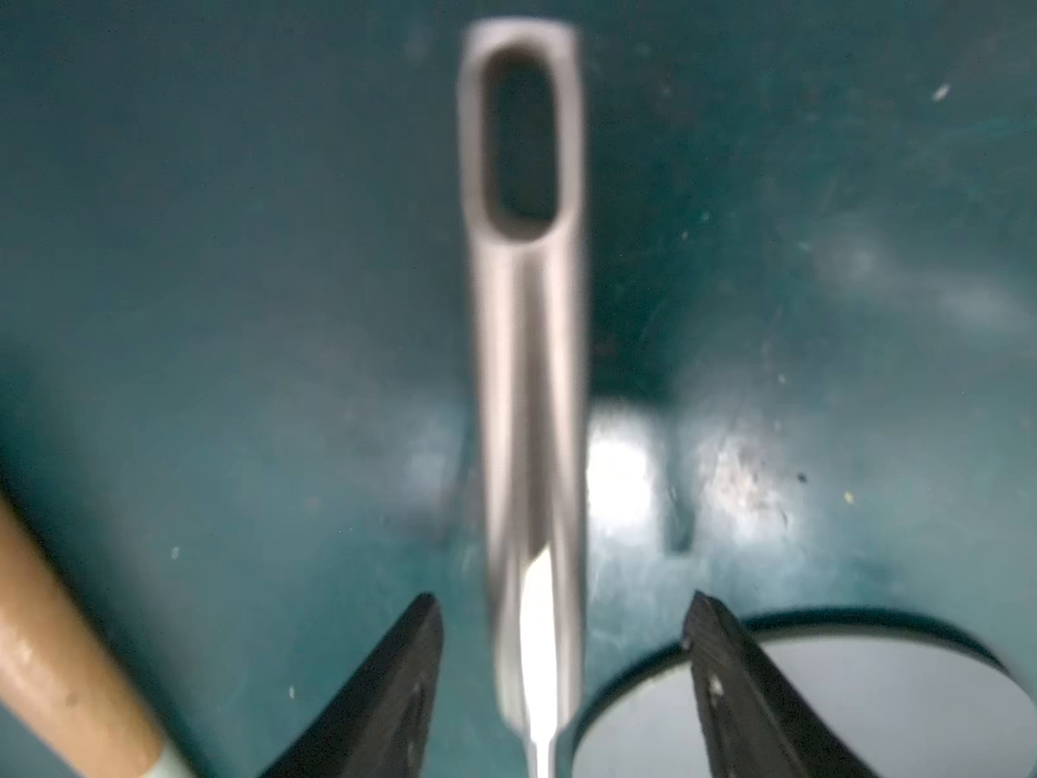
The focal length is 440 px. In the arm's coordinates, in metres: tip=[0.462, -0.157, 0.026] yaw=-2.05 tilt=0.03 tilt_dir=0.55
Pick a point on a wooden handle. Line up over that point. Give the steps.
Wooden handle: pixel (100, 747)
Spot straight below the gripper: (567, 621)
Offset right in the picture ~ -0.133 m
Offset up in the picture ~ -0.056 m
Picture right, in the arm's axes = (cos(yaw), sin(yaw)) = (cos(-2.05), sin(-2.05)) = (-0.461, -0.887)
Picture up, in the arm's axes = (-sin(yaw), cos(yaw)) = (0.887, -0.461)
Move = offset right * picture right + offset up * picture up = -0.133 * (-0.461, -0.887) + (-0.056) * (0.887, -0.461) = (0.012, 0.144) m
Target = tip + move = (0.462, -0.157) + (0.012, 0.144) = (0.474, -0.013) m
Distance to move = sqrt(0.012**2 + 0.144**2) = 0.144 m
Lined up to begin with (within 0.02 m)? 0.144 >= 0.02, so no
